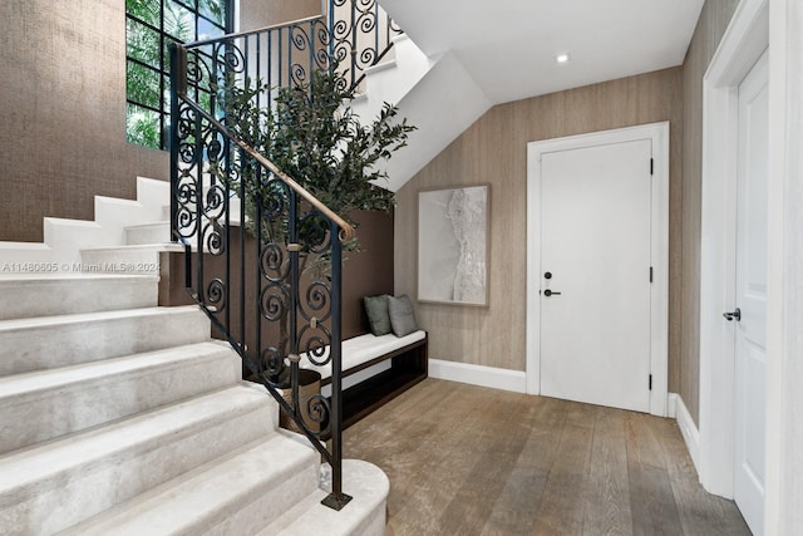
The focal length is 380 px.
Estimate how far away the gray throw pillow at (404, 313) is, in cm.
362.9
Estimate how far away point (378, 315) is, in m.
3.541
